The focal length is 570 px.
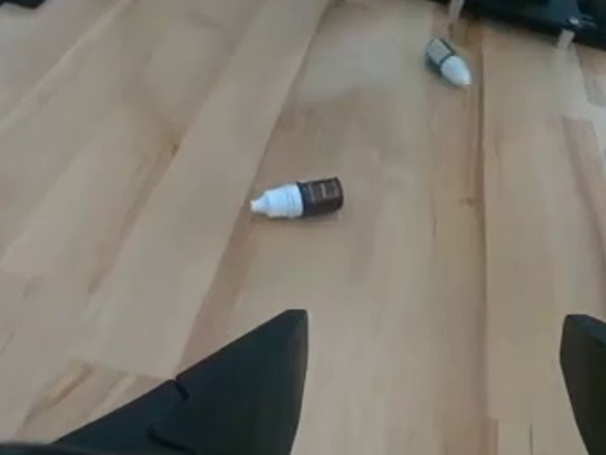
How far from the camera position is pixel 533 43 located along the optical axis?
49.3 cm

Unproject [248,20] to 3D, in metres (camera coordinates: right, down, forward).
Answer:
(-0.039, -0.156, 0.443)

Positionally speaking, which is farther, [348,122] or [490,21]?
[490,21]

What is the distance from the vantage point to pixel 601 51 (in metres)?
0.51

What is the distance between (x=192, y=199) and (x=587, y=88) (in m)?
0.34

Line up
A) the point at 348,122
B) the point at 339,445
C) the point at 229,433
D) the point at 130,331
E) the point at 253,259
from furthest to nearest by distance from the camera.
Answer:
the point at 348,122 → the point at 253,259 → the point at 130,331 → the point at 339,445 → the point at 229,433

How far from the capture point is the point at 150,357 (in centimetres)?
25.3

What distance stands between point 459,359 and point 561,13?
37.6 centimetres

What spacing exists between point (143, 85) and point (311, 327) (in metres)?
0.20

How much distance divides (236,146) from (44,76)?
122 mm

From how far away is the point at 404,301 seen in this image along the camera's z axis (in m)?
0.29

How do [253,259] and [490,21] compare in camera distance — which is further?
[490,21]

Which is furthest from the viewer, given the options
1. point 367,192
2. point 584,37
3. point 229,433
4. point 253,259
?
point 584,37

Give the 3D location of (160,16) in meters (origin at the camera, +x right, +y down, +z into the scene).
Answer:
(-0.099, -0.150, 0.429)

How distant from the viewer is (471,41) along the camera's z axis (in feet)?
1.57

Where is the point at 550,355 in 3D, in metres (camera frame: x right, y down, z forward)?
(0.126, 0.066, 0.274)

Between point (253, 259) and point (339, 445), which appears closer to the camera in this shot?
point (339, 445)

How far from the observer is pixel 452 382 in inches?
10.22

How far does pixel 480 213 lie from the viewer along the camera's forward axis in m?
0.34

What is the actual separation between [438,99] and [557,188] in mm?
110

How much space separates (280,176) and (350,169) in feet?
0.14

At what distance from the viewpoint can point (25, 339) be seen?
0.25m

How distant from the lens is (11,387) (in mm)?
239
